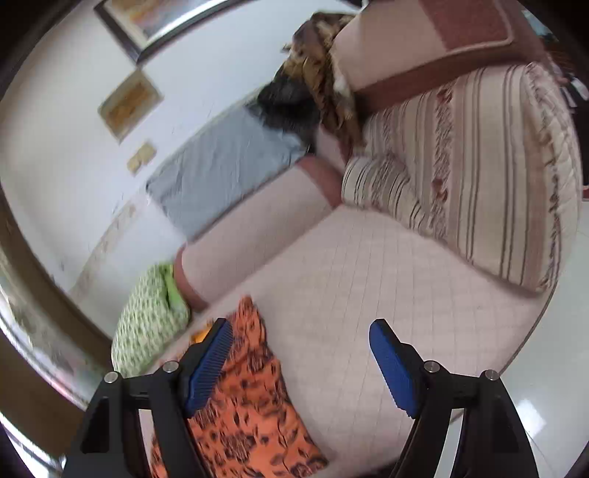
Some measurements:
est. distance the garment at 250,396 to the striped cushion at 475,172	587 mm.
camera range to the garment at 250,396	374 mm.
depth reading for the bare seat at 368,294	450 mm.
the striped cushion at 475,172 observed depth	283 mm.
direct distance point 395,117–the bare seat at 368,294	463 mm.
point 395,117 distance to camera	472 mm.
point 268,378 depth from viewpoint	396 mm.
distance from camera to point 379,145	595 mm.
